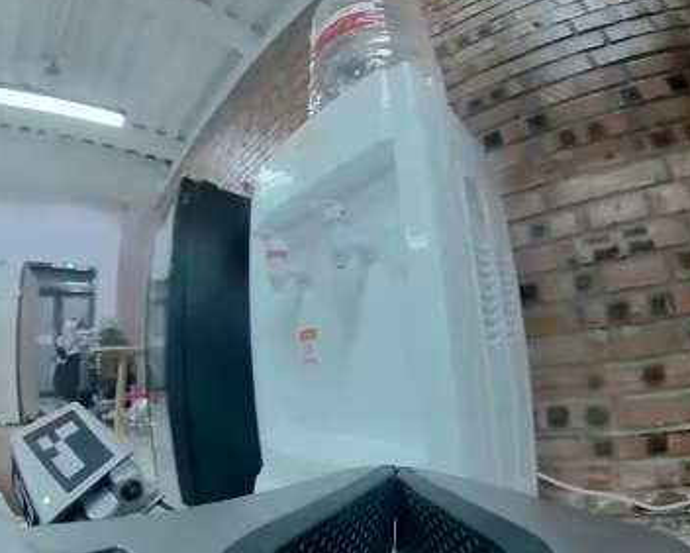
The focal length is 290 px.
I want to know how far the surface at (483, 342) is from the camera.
~0.269 m.
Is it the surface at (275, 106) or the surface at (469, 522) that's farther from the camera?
The surface at (275, 106).
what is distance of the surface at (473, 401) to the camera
~0.223 m.
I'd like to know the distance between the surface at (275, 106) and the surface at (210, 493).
~1.629 m.
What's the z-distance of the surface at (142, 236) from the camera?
~3.156 m.
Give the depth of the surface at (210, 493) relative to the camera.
~0.624 m.
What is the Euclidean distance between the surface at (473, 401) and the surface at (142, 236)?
~3.847 m.
